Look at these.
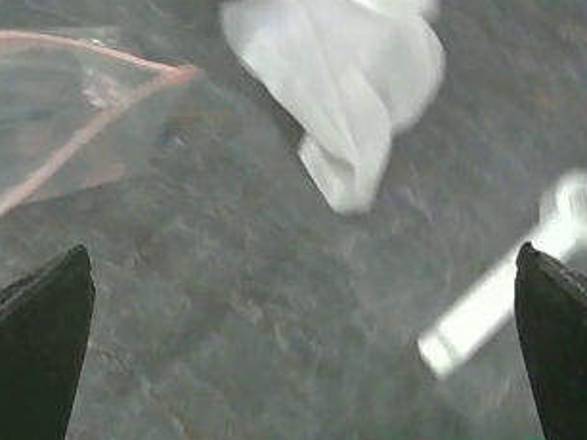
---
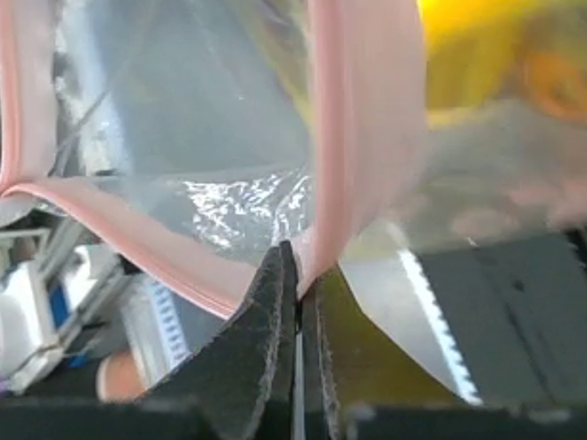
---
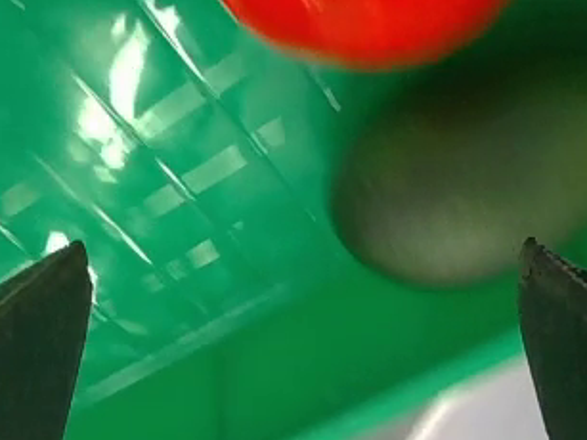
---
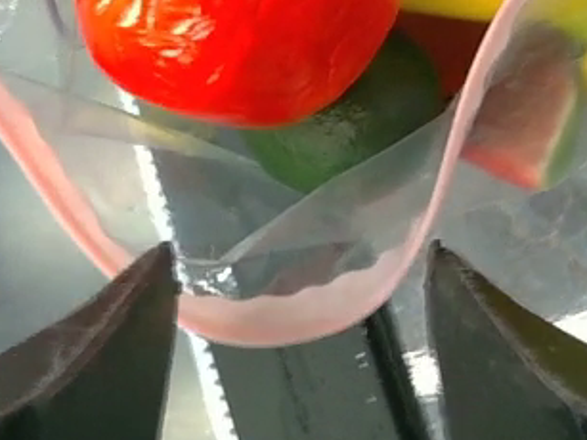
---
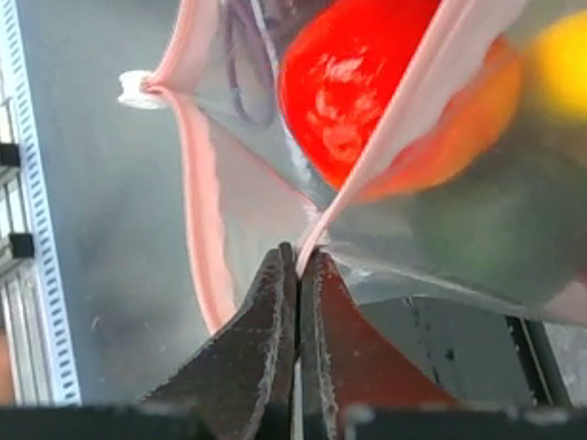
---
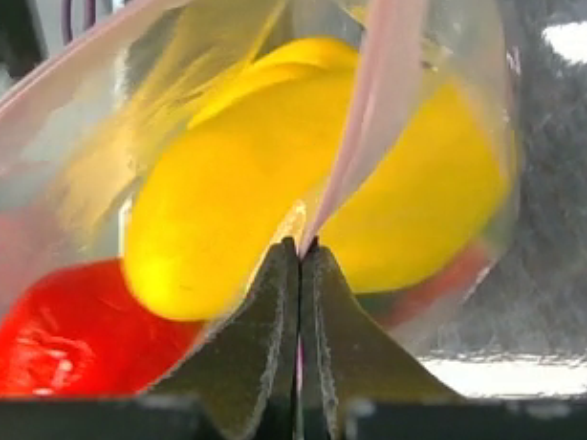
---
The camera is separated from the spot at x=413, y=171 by 7.9 inches.
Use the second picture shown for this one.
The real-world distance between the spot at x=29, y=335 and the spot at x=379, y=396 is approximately 40.5 inches.
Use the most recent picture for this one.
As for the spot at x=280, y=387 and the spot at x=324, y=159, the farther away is the spot at x=324, y=159.
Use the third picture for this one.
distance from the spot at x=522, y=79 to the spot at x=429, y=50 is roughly 1.9 inches
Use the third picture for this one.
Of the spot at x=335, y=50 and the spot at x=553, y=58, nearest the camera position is the spot at x=335, y=50.
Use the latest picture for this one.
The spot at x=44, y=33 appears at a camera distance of 22.2 inches.
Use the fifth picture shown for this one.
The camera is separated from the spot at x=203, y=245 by 7.6 inches.
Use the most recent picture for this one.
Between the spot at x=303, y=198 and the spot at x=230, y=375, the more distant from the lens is the spot at x=303, y=198.
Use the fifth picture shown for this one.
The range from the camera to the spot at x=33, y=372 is 32.3 inches.
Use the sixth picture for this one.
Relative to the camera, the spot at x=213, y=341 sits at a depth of 3.9 inches.
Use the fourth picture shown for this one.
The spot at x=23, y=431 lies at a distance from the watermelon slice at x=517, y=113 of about 6.6 inches.
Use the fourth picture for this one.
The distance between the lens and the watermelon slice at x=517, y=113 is 8.1 inches.
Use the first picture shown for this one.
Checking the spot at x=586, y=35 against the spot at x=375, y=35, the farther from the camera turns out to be the spot at x=586, y=35.
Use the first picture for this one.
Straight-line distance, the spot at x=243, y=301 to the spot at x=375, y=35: 8.9 inches.
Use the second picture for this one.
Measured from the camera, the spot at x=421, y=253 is 20.7 inches away.
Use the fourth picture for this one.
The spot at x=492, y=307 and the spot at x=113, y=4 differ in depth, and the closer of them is the spot at x=492, y=307.
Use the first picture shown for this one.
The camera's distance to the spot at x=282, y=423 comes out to 19.2 inches.
